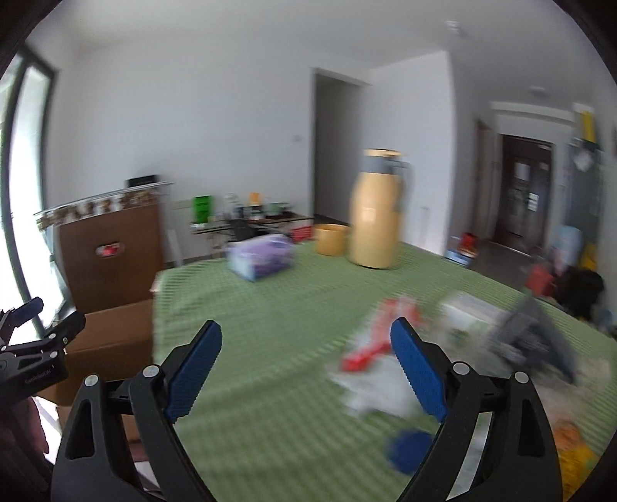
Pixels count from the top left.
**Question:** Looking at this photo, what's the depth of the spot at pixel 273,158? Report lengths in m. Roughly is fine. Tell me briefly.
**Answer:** The distance between the lens and the spot at pixel 273,158 is 2.55 m.

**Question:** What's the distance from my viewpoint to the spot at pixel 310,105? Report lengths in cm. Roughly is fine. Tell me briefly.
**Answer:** The estimated depth of the spot at pixel 310,105 from the camera is 255 cm.

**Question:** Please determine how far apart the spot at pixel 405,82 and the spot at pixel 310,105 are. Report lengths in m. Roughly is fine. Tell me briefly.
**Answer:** Straight-line distance, the spot at pixel 405,82 to the spot at pixel 310,105: 1.37 m.

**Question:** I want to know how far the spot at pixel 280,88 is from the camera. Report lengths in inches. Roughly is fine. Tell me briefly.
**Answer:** Relative to the camera, the spot at pixel 280,88 sits at a depth of 90 in.

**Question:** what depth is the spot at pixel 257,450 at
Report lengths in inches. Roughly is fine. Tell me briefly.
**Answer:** Relative to the camera, the spot at pixel 257,450 sits at a depth of 7 in.

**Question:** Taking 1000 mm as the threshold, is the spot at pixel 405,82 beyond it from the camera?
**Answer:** yes

